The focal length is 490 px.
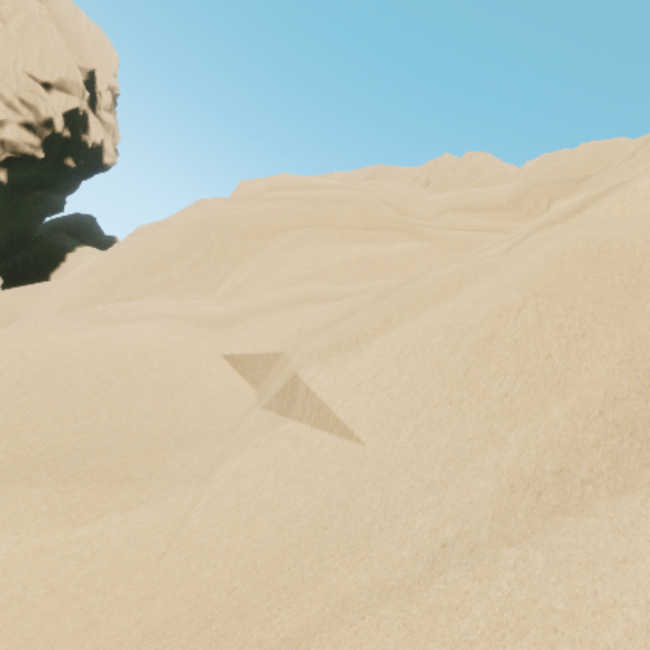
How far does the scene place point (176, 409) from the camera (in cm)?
346

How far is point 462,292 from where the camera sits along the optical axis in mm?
2727

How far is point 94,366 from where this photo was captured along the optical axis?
149 inches

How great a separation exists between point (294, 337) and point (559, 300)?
80.7 inches

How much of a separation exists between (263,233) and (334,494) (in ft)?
14.9

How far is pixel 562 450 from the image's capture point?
4.91 feet

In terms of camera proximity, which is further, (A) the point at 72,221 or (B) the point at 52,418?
(A) the point at 72,221

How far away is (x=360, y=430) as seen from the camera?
2.18 meters

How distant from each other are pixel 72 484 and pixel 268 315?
6.07 ft

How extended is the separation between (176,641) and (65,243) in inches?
2749

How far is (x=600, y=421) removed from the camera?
1501 millimetres

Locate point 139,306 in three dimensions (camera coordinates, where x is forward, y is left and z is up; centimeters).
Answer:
(498, 177, 22)

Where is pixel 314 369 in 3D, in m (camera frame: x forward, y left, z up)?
(2.71, 0.04, -0.22)

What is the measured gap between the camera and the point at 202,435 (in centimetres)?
322

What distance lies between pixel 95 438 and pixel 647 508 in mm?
2949

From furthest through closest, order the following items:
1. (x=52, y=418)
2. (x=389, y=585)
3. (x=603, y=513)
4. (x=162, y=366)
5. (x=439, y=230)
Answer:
1. (x=439, y=230)
2. (x=162, y=366)
3. (x=52, y=418)
4. (x=389, y=585)
5. (x=603, y=513)

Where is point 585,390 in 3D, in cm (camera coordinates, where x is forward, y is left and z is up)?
(163, -90, -22)

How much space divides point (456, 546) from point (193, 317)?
349cm

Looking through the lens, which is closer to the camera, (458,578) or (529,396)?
(458,578)

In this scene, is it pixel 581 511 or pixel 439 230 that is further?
pixel 439 230

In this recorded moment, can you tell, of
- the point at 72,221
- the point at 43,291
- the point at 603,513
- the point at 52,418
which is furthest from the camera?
the point at 72,221

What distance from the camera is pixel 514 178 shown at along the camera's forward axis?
18663 mm

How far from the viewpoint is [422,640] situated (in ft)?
4.10
